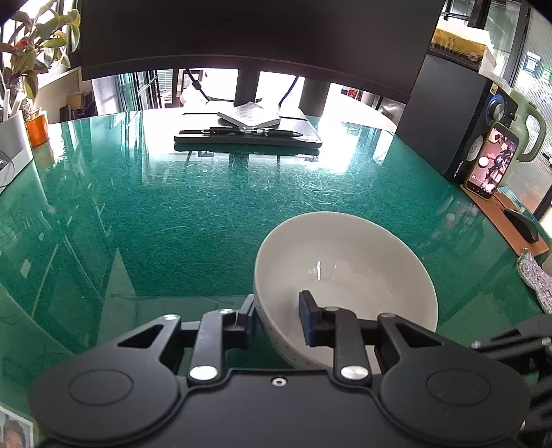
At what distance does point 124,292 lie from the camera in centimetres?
15.9

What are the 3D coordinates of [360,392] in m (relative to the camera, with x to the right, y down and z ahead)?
(0.019, 0.038, 0.052)

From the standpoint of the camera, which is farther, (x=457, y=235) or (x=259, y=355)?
(x=457, y=235)

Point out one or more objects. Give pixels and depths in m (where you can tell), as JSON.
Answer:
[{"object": "phone", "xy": [492, 166], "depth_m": 0.362}, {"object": "black pen", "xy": [252, 132], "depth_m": 0.348}, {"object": "white bowl", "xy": [345, 262], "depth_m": 0.165}, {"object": "green glass table", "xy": [190, 214]}, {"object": "dark mouse", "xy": [523, 226]}, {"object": "small notebook", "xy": [248, 115], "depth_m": 0.380}]

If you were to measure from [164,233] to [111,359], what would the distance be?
16.4 cm

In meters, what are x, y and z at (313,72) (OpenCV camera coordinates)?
(0.049, -0.244, 0.320)

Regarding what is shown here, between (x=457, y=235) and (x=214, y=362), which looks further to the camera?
(x=457, y=235)

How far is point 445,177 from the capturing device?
42.7 centimetres

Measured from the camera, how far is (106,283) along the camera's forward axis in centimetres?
16.0

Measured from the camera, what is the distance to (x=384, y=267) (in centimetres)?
15.9

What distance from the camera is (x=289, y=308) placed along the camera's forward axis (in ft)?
0.462

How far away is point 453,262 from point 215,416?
0.295 m

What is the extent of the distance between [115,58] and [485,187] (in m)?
0.684

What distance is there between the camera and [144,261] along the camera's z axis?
0.182 meters

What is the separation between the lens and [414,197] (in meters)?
0.334

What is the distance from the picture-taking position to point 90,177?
24.3 centimetres

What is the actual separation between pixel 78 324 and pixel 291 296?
0.151 metres
